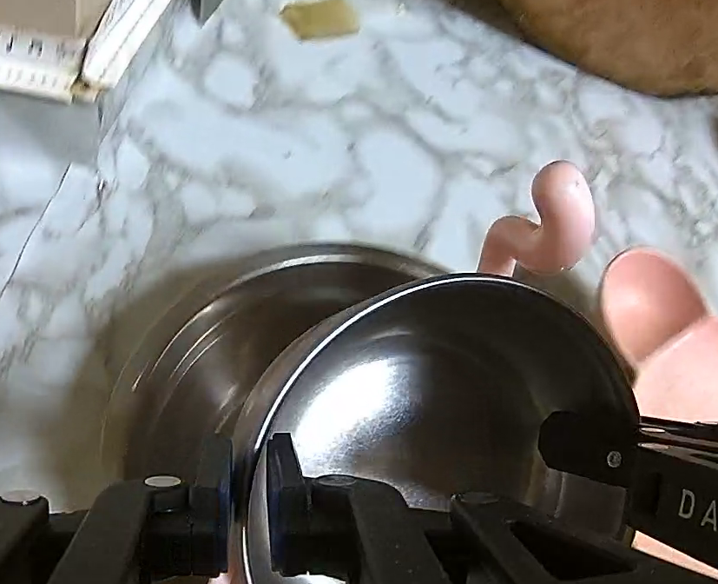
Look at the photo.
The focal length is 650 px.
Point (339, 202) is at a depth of 13.8 inches.
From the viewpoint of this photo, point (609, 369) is 7.2 inches away.
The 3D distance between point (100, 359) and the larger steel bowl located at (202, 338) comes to 3.0 inches.
